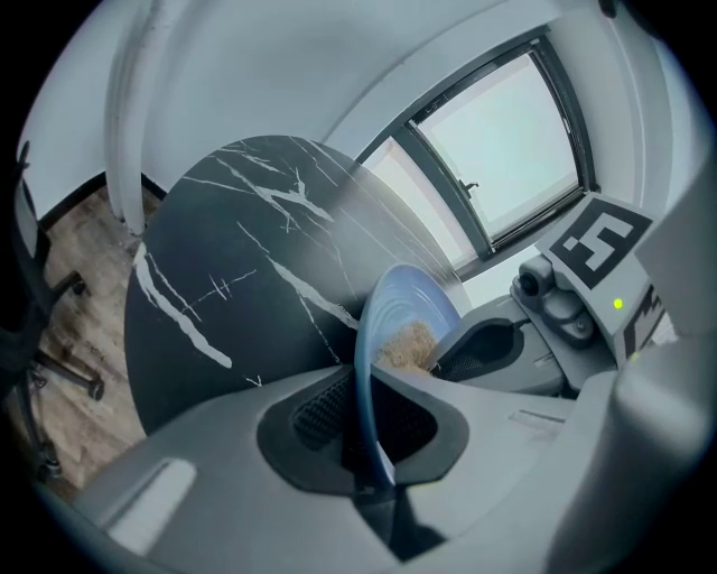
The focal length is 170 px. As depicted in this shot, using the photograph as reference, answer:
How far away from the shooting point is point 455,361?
0.124 metres

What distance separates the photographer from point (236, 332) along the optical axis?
0.247 ft

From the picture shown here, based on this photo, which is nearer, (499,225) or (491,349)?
(491,349)

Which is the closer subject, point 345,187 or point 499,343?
point 499,343

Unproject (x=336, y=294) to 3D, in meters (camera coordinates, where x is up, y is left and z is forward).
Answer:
(-0.008, 0.018, 0.138)

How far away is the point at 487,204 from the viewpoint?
74.8cm

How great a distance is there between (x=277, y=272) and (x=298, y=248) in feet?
0.106

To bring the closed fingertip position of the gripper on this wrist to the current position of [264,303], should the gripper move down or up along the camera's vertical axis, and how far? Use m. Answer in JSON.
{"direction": "up", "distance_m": 0.042}

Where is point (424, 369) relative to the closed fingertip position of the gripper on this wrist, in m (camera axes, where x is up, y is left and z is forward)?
(-0.016, -0.046, 0.014)

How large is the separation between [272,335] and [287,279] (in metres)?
0.040

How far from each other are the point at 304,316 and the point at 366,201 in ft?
0.881

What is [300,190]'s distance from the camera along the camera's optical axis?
173 mm

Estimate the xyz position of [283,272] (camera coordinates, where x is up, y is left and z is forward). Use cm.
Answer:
(0.8, 5.2, 11.3)

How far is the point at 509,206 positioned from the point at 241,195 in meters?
1.185

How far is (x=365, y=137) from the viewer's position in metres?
0.363

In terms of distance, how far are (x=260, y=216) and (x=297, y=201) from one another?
0.178ft

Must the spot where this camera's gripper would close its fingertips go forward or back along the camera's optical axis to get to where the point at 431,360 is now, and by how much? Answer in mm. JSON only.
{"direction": "forward", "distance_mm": 19}

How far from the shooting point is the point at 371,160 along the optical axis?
0.660 m

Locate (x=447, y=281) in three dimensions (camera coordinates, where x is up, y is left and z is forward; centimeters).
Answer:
(0.7, -25.3, 44.7)

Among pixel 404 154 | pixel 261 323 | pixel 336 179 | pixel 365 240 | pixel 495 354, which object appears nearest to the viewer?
pixel 261 323

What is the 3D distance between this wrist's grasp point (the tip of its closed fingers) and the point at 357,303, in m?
0.055

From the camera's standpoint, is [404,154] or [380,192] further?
[404,154]

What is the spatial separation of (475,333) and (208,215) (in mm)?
220

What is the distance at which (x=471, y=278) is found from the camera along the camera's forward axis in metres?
1.006

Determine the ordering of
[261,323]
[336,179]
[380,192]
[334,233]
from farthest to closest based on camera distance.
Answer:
[380,192] > [336,179] > [334,233] > [261,323]

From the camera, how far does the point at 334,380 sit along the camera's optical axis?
87 millimetres

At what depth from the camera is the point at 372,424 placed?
0.089 m
